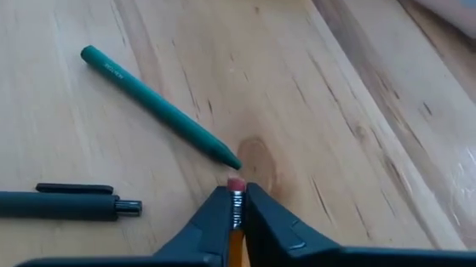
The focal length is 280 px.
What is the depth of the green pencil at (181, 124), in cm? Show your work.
True size: about 7.2 cm
Endpoints: (83, 50), (240, 168)
Apparent size = sqrt((240 - 83)^2 + (168 - 50)^2) = 196 px
Distance from the camera = focal length * true size / apparent size = 280 * 7.2 / 196 = 10.3 cm
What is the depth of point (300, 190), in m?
0.096
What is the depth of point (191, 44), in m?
0.110
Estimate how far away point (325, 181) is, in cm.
9.8
